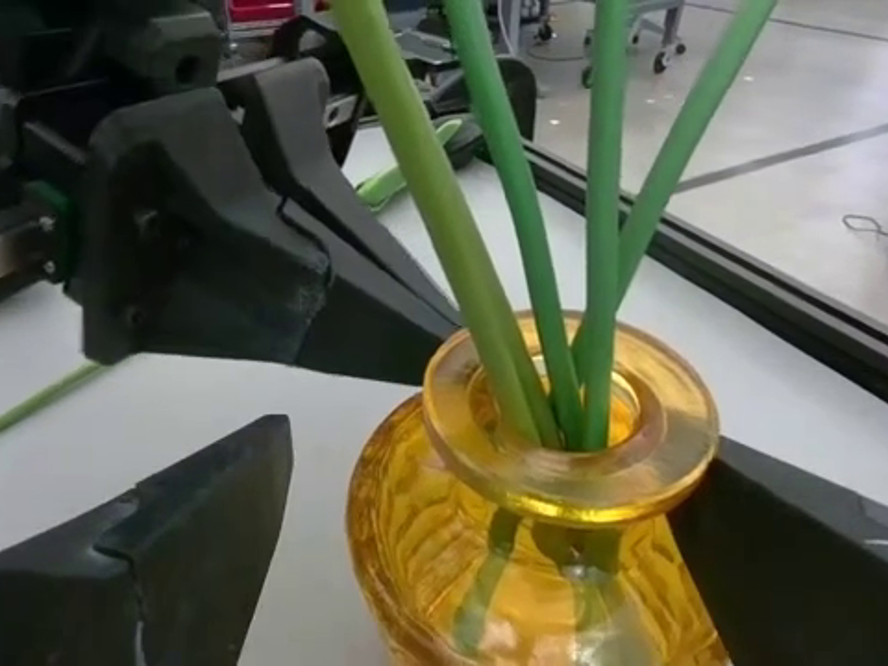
The TCP must translate sideways to align with the vase near (x=555, y=500), by 0.008 m to the right.
The vase near (x=555, y=500) lies at roughly 0.084 m from the camera.
